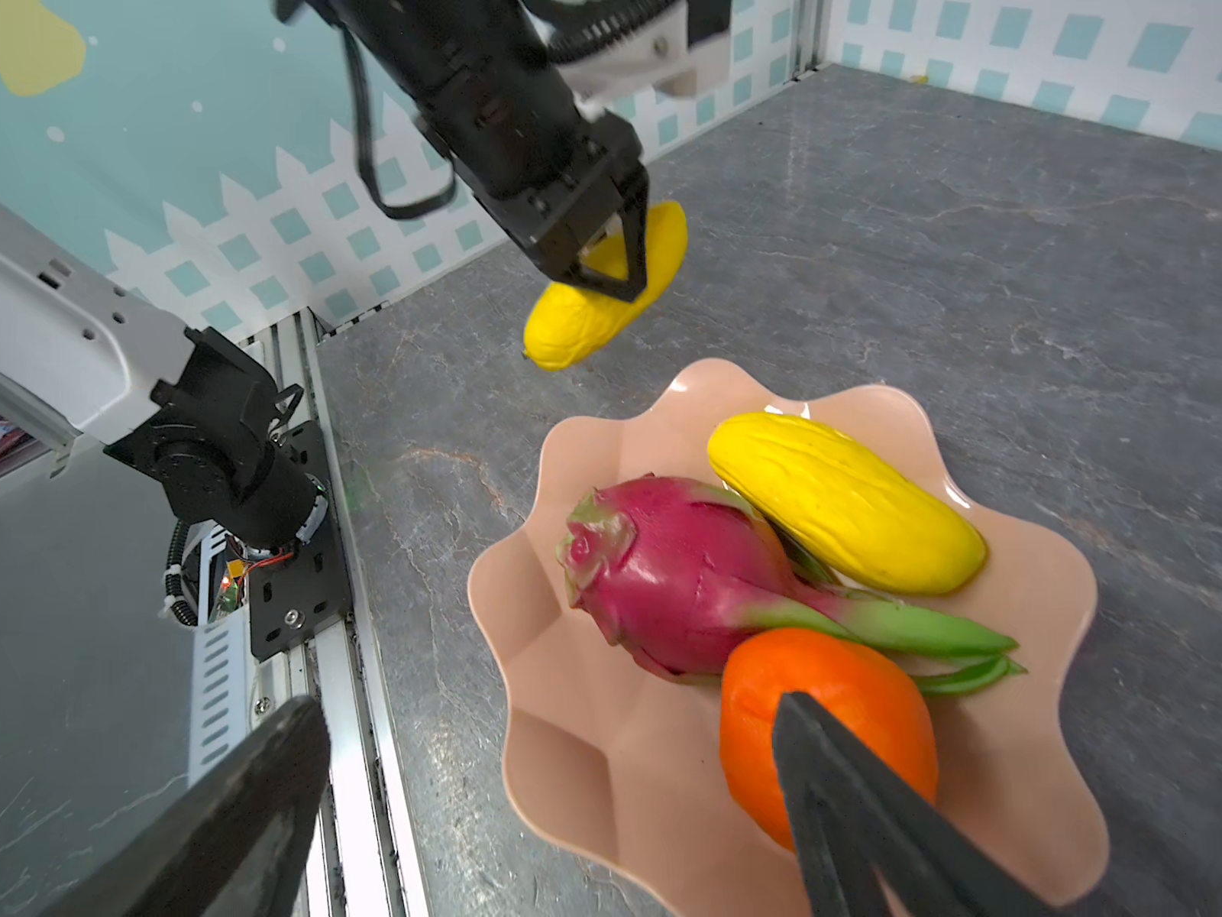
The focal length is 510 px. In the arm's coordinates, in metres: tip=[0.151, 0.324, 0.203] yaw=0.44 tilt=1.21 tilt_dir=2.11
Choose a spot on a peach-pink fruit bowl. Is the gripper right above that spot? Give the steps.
Peach-pink fruit bowl: at (593, 761)
Spot straight below the gripper: (643, 836)
Error right in the picture ≈ -0.020 m
Error up in the picture ≈ 0.027 m
Picture right, in the arm's axes = (cos(yaw), sin(yaw)) = (cos(0.44), sin(0.44)) = (0.905, 0.426)
Picture up, in the arm's axes = (-sin(yaw), cos(yaw)) = (-0.426, 0.905)
Move = error right × picture right + error up × picture up = -0.020 × (0.905, 0.426) + 0.027 × (-0.426, 0.905) = (-0.030, 0.016) m
New position = tip + move = (0.151, 0.324) + (-0.030, 0.016) = (0.121, 0.340) m
Length of the move = √((-0.030)² + 0.016²) = 0.034 m
Lined up (within 0.02 m)? 0.034 ≥ 0.02, so no
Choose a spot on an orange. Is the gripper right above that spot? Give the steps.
Orange: at (872, 688)
Spot straight below the gripper: (643, 836)
Error right in the picture ≈ 0.085 m
Error up in the picture ≈ 0.028 m
Picture right, in the arm's axes = (cos(yaw), sin(yaw)) = (cos(0.44), sin(0.44)) = (0.905, 0.426)
Picture up, in the arm's axes = (-sin(yaw), cos(yaw)) = (-0.426, 0.905)
Move = error right × picture right + error up × picture up = 0.085 × (0.905, 0.426) + 0.028 × (-0.426, 0.905) = (0.065, 0.062) m
New position = tip + move = (0.151, 0.324) + (0.065, 0.062) = (0.216, 0.386) m
Length of the move = √(0.065² + 0.062²) = 0.090 m
Lined up (within 0.02 m)? 0.090 ≥ 0.02, so no
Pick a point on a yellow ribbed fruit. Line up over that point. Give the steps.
Yellow ribbed fruit: at (846, 508)
Spot straight below the gripper: (643, 836)
Error right in the picture ≈ 0.107 m
Error up in the picture ≈ 0.103 m
Picture right, in the arm's axes = (cos(yaw), sin(yaw)) = (cos(0.44), sin(0.44)) = (0.905, 0.426)
Picture up, in the arm's axes = (-sin(yaw), cos(yaw)) = (-0.426, 0.905)
Move = error right × picture right + error up × picture up = 0.107 × (0.905, 0.426) + 0.103 × (-0.426, 0.905) = (0.053, 0.139) m
New position = tip + move = (0.151, 0.324) + (0.053, 0.139) = (0.204, 0.463) m
Length of the move = √(0.053² + 0.139²) = 0.149 m
Lined up already (within 0.02 m)? 0.149 ≥ 0.02, so no
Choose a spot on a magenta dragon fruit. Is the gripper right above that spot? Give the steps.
Magenta dragon fruit: at (680, 571)
Spot straight below the gripper: (643, 836)
Error right in the picture ≈ 0.031 m
Error up in the picture ≈ 0.079 m
Picture right, in the arm's axes = (cos(yaw), sin(yaw)) = (cos(0.44), sin(0.44)) = (0.905, 0.426)
Picture up, in the arm's axes = (-sin(yaw), cos(yaw)) = (-0.426, 0.905)
Move = error right × picture right + error up × picture up = 0.031 × (0.905, 0.426) + 0.079 × (-0.426, 0.905) = (-0.006, 0.085) m
New position = tip + move = (0.151, 0.324) + (-0.006, 0.085) = (0.145, 0.409) m
Length of the move = √((-0.006)² + 0.085²) = 0.085 m
Lined up (within 0.02 m)? 0.085 ≥ 0.02, so no
